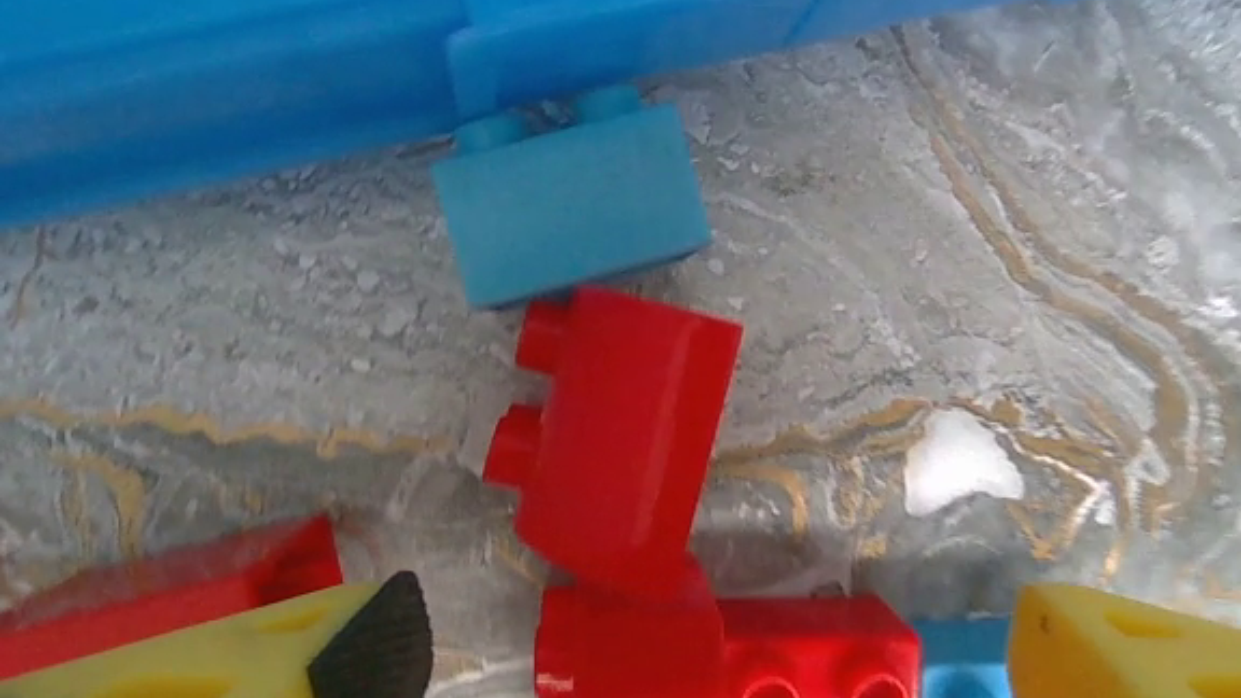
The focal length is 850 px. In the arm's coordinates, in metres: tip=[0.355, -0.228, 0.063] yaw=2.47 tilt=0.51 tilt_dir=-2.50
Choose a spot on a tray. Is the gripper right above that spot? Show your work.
Tray: pixel (259, 52)
Where the gripper would land: (691, 583)
Error right in the picture ≈ -0.045 m
Error up in the picture ≈ 0.060 m
Picture right, in the arm's axes = (cos(yaw), sin(yaw)) = (cos(2.47), sin(2.47)) = (-0.783, 0.622)
Picture up, in the arm's axes = (-sin(yaw), cos(yaw)) = (-0.622, -0.783)
Move = error right × picture right + error up × picture up = -0.045 × (-0.783, 0.622) + 0.060 × (-0.622, -0.783) = (-0.002, -0.075) m
New position = tip + move = (0.355, -0.228) + (-0.002, -0.075) = (0.353, -0.303) m
Length of the move = √((-0.002)² + (-0.075)²) = 0.075 m
Lined up (within 0.02 m)? 0.075 ≥ 0.02, so no
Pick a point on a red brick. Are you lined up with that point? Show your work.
Red brick: pixel (625, 427)
Where the gripper would land: (691, 583)
Error right in the picture ≈ -0.009 m
Error up in the picture ≈ 0.022 m
Picture right, in the arm's axes = (cos(yaw), sin(yaw)) = (cos(2.47), sin(2.47)) = (-0.783, 0.622)
Picture up, in the arm's axes = (-sin(yaw), cos(yaw)) = (-0.622, -0.783)
Move = error right × picture right + error up × picture up = -0.009 × (-0.783, 0.622) + 0.022 × (-0.622, -0.783) = (-0.007, -0.023) m
New position = tip + move = (0.355, -0.228) + (-0.007, -0.023) = (0.348, -0.251) m
Length of the move = √((-0.007)² + (-0.023)²) = 0.024 m
Lined up (within 0.02 m)? 0.024 ≥ 0.02, so no
